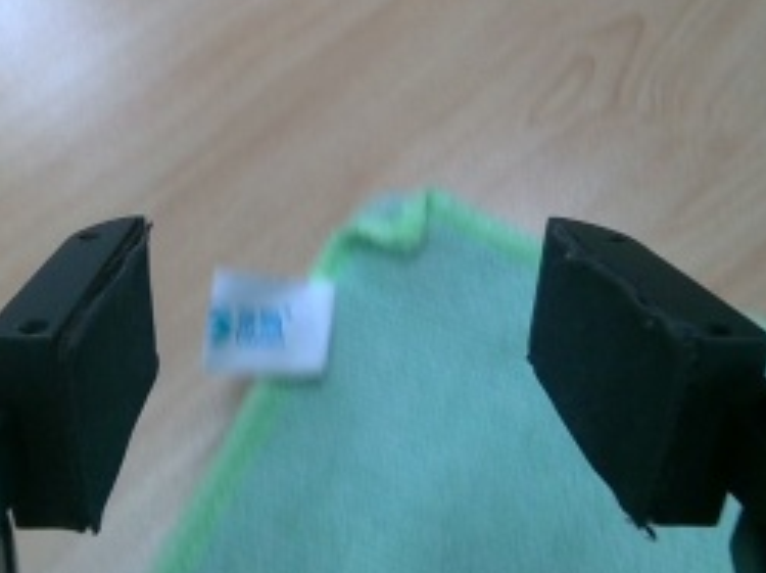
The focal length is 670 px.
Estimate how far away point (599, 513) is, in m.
0.140
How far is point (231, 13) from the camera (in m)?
0.217
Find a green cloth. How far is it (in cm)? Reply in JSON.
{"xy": [405, 516], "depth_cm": 14.1}
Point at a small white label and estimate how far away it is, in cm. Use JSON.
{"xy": [268, 314], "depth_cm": 16.5}
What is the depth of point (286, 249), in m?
0.173
